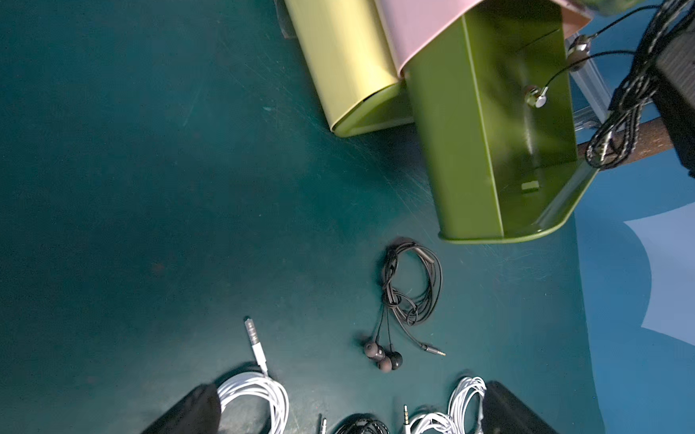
What is the true 3D distance from the spot at <234, 431> to the spot at <532, 127>? (in mm) Format: JSON
Answer: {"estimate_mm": 337}
distance from camera to the spot at <390, 37>? (in mm) Format: JSON
Answer: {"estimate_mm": 149}
Looking at this photo, would you say the spot at <36, 49> is nearer to the camera than the spot at <532, 127>? Format: JSON
Answer: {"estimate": true}
Pick the nearer of the spot at <626, 426> and the spot at <235, 92>. Format: JSON
Answer: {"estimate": "spot at <235, 92>"}
